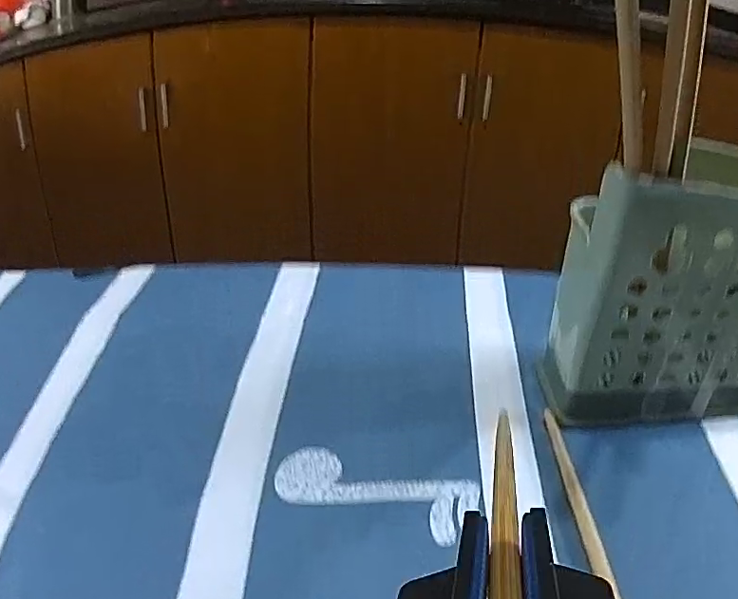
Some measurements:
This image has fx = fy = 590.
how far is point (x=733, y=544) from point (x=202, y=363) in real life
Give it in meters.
Around 0.302m.
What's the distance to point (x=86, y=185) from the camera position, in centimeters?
139.8cm from the camera.
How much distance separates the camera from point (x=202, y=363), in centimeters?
That's 33.7cm.
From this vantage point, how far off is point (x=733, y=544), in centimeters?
Looks like 21.6cm.
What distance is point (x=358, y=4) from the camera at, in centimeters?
118.4cm or so.
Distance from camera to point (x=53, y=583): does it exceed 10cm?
Yes.
